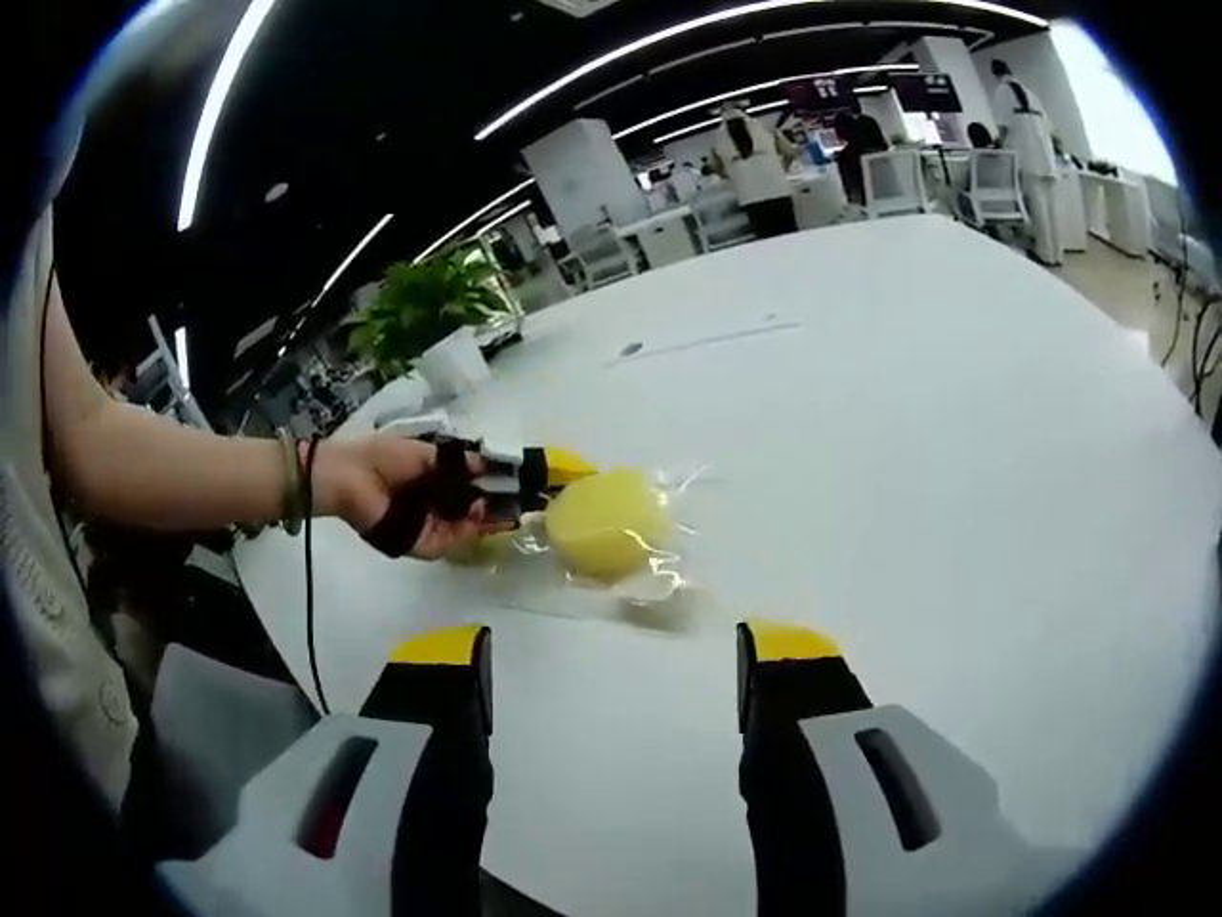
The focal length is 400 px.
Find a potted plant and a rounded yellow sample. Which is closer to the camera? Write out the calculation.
Potted plant: at (426, 306), depth ≈ 71.6 cm
Rounded yellow sample: at (608, 520), depth ≈ 25.0 cm
Compare the depths: 25.0 < 71.6
Closer to the camera: rounded yellow sample
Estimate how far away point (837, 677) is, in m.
0.067
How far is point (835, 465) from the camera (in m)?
0.251
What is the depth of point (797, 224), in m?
2.289
